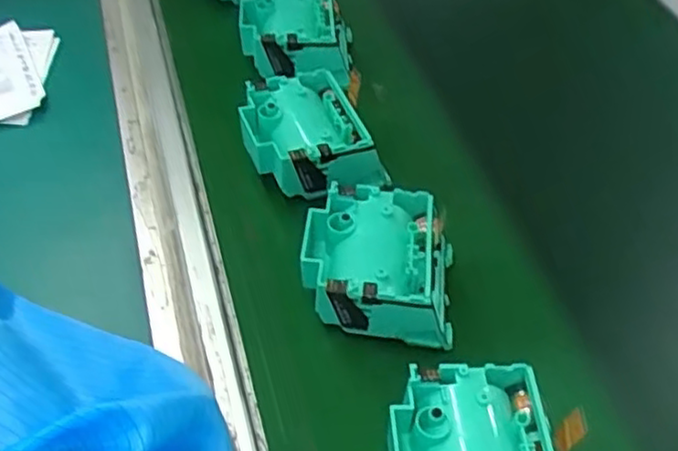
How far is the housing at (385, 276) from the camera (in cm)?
36.1
